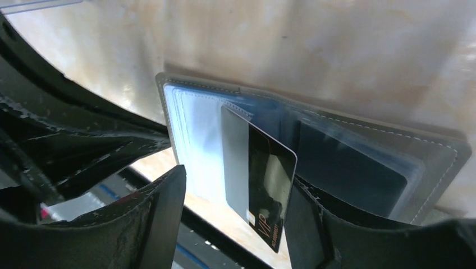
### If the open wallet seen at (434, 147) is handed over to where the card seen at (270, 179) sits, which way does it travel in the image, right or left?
Left

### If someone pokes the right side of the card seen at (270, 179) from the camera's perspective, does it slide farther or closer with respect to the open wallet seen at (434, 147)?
Farther

